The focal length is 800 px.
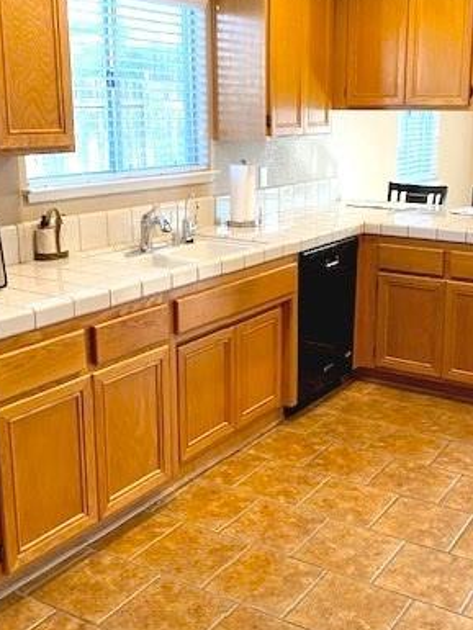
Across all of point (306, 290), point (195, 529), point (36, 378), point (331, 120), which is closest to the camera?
point (36, 378)

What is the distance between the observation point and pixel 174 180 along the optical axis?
3.81 meters

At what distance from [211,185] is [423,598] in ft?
7.51

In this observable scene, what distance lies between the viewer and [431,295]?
4081 millimetres

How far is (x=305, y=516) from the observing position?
303 centimetres

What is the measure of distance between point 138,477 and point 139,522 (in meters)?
0.19

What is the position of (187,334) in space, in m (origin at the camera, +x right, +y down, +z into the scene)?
(-0.19, 0.07, 3.11)

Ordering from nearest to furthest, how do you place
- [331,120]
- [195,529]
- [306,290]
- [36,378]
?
[36,378] < [195,529] < [306,290] < [331,120]

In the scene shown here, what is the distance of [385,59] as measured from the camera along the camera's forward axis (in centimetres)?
425

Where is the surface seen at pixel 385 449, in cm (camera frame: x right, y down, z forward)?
(67, 61, 361)

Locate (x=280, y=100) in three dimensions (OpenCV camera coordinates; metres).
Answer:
(0.22, -1.07, 4.00)

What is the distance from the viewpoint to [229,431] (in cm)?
346

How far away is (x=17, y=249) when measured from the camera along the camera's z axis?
3123 mm

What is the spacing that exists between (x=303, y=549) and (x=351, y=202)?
267 cm

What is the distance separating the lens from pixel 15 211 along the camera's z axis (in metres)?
3.11

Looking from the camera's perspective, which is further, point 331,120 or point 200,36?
point 331,120

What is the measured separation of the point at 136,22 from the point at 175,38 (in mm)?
285

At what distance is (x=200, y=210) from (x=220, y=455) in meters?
1.22

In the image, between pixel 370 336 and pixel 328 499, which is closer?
pixel 328 499

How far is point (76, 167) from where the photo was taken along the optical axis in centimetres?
340

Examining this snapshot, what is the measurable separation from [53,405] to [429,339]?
7.34 ft

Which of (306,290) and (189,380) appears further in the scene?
(306,290)

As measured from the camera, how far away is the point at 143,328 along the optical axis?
287cm
